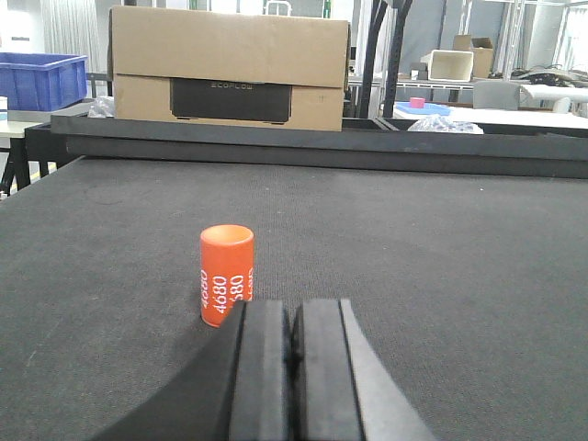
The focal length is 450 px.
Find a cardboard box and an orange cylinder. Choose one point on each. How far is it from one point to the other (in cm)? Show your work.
Cardboard box: at (229, 69), depth: about 86.7 cm
Orange cylinder: at (227, 273), depth: about 37.6 cm
Offset in the image plane: about 31.5 cm
Depth offset = 86.7 - 37.6 = 49.1 cm
Total distance = sqrt(offset in the image plane^2 + depth offset^2) = sqrt(31.5^2 + 49.1^2) = 58.3 cm
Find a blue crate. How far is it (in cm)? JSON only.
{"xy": [41, 80], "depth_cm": 130.7}
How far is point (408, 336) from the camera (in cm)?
38.7
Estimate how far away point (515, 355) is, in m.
0.373
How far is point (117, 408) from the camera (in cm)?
29.9
